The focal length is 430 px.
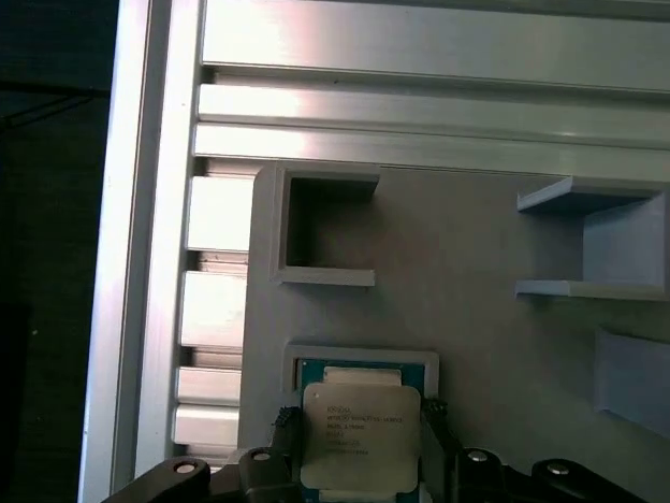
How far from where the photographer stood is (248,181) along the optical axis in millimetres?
180

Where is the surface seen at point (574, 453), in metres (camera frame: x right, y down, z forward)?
(0.096, 0.081, 0.168)

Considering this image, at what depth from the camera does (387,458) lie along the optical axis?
0.492 ft

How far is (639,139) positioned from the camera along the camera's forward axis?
182 millimetres

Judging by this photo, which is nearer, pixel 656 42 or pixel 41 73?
pixel 656 42

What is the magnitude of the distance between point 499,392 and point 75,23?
1299mm

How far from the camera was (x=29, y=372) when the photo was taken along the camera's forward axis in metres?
1.002

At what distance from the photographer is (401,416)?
0.150 meters

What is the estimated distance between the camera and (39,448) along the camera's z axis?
3.254 feet

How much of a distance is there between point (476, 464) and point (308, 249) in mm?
98

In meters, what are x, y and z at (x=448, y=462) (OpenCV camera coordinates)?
(0.031, 0.057, 0.114)

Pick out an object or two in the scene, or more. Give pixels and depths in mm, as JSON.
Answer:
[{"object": "holder", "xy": [475, 347], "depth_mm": 170}, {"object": "chip", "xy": [359, 437], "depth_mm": 151}]

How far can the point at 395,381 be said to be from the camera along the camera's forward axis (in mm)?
154

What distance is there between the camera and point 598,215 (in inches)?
6.37

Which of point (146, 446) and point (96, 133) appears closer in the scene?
point (146, 446)

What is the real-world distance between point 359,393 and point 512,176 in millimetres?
107

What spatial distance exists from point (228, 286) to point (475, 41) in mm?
149
